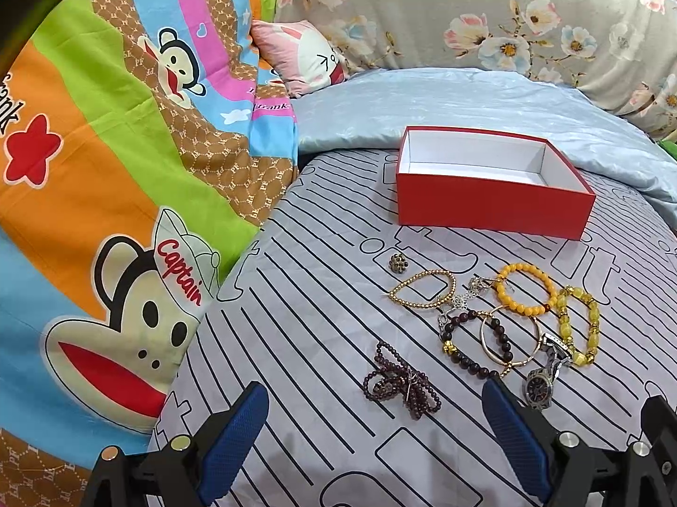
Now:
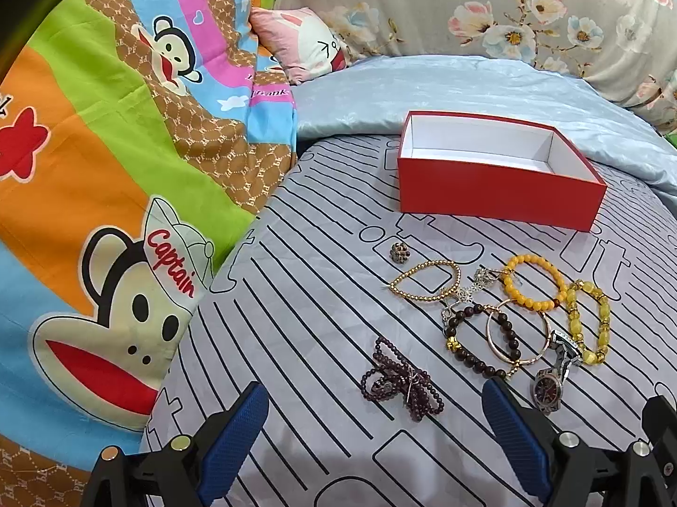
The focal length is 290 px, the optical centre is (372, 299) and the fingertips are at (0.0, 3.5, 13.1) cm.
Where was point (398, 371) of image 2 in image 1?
[398, 373]
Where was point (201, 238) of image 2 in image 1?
[208, 248]
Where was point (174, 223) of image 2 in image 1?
[183, 233]
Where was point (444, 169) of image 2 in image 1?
[440, 183]
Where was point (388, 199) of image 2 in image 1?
[386, 212]
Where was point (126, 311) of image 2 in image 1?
[136, 317]
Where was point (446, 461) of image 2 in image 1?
[444, 456]
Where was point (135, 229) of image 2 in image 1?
[145, 238]
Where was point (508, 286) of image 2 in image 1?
[500, 293]
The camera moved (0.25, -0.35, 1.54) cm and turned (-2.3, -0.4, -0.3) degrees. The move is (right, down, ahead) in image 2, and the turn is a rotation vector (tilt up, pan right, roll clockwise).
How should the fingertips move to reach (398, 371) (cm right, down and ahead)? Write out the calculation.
In image 1: (398, 373)
Lens distortion: small
Corrected for the turn = (398, 373) rotated by (2.3, 0.4, 0.3) degrees = (399, 361)
Shift in y = 361 − 371 = -10 px
Pixels from centre = 361 − 299 = 62 px
Depth = (focal length × move down − pixels from centre × move ahead) / shift = (290 × (-0.35) − 62 × 1.54) / (-10) = (-101.5 − 95.48) / (-10) = -196.98 / (-10) = 19.7 cm
Right of the camera = (x − centre x) × depth / focal length = (398 − 372) × 19.7 / 290 = 1.8 cm
Down from the camera = (y − centre y) × depth / focal length = (371 − 299) × 19.7 / 290 = 4.9 cm
From the fingertips = (right, down, depth) − fingertips = (1.8, 4.9, 19.7) − (0.0, 3.5, 13.1) = (1.8, 1.4, 6.6) cm
If I closed now, would that point be between the fingertips? no
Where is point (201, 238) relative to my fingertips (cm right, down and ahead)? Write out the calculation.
In image 1: (208, 248)
Lens distortion: too large to triangulate
Depth ≈ 27.3 cm
Right of the camera ≈ -18.8 cm
Down from the camera ≈ -6.7 cm
From the fingertips = (right, down, depth) − fingertips = (-18.8, -6.7, 27.3) − (0.0, 3.5, 13.1) = (-18.8, -10.2, 14.2) cm
If I closed now, would that point be between the fingertips? no
